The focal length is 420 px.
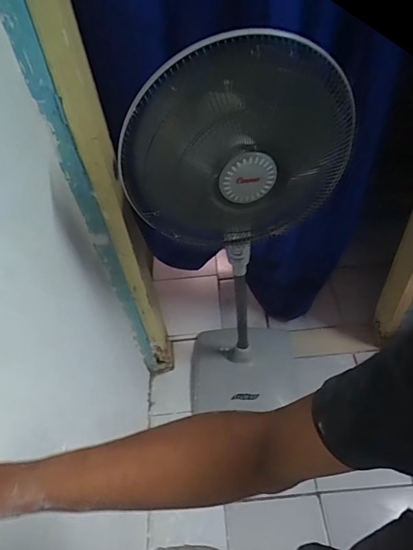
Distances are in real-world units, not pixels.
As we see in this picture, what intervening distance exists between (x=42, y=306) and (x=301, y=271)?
0.866 meters

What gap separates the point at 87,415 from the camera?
1275mm

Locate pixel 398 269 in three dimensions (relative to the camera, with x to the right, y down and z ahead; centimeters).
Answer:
(59.8, -1.6, 130.7)

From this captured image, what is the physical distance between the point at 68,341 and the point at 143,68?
744 mm

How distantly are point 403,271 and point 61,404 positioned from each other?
3.639 ft

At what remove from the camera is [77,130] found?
0.803m

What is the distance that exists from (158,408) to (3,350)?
1.911 ft

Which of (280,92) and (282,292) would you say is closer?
(280,92)

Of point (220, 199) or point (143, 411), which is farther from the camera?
point (143, 411)

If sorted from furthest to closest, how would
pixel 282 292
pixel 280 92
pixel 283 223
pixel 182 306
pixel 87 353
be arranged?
1. pixel 182 306
2. pixel 282 292
3. pixel 87 353
4. pixel 283 223
5. pixel 280 92

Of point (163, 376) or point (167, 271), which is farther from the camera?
point (167, 271)

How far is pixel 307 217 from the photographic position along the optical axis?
92.4cm

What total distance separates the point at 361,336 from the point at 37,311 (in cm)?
116.3

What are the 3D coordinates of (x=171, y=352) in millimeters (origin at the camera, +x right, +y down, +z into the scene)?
(-132, 288, 1564)

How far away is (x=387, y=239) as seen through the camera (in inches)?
60.08

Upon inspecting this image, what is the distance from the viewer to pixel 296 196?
2.725ft

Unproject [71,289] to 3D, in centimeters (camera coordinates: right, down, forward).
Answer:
(-35.6, 3.7, 110.7)

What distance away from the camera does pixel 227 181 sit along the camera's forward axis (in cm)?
73.3

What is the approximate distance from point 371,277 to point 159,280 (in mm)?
842

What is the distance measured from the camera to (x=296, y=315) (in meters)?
1.632

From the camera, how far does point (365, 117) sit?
2.960 ft

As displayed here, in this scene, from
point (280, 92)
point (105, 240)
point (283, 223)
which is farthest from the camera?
point (105, 240)

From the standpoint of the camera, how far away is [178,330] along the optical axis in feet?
5.691
